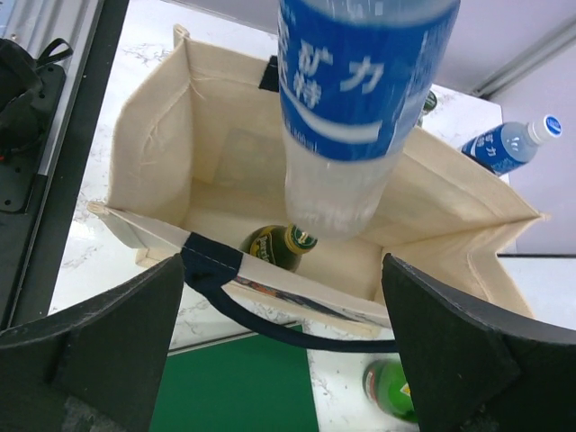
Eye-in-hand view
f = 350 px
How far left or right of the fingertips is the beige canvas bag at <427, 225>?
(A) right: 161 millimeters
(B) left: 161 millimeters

(A)

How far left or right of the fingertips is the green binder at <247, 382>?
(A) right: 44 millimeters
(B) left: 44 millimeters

(B)

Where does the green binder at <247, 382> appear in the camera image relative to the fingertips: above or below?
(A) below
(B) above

(A)

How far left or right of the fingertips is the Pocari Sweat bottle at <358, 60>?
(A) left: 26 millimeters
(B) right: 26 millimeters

(B)

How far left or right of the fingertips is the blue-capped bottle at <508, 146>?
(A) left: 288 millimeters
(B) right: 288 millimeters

(B)

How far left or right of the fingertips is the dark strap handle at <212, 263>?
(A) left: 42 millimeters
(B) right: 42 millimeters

(A)

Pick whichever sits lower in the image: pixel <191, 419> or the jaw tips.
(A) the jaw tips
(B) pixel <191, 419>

(B)

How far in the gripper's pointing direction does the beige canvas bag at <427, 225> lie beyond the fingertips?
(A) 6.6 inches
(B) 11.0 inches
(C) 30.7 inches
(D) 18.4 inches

(A)

